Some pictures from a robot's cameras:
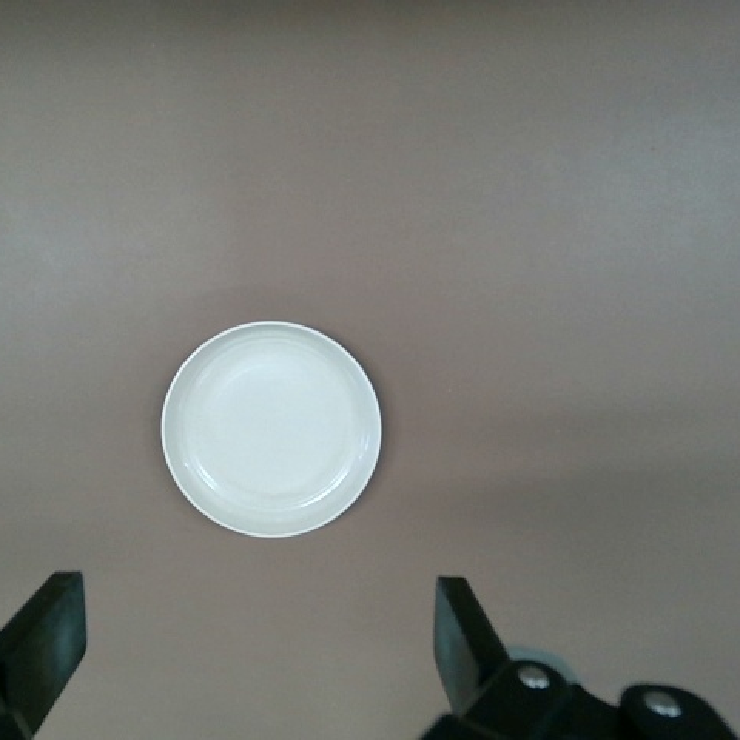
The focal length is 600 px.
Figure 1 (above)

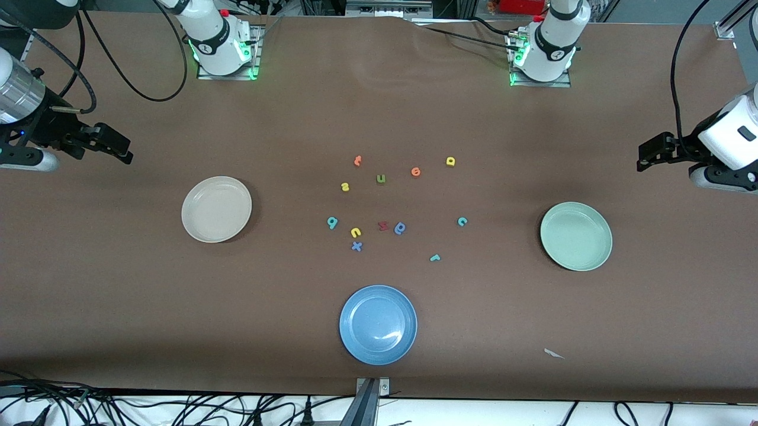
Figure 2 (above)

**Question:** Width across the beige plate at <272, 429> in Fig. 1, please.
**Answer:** roughly 202 mm

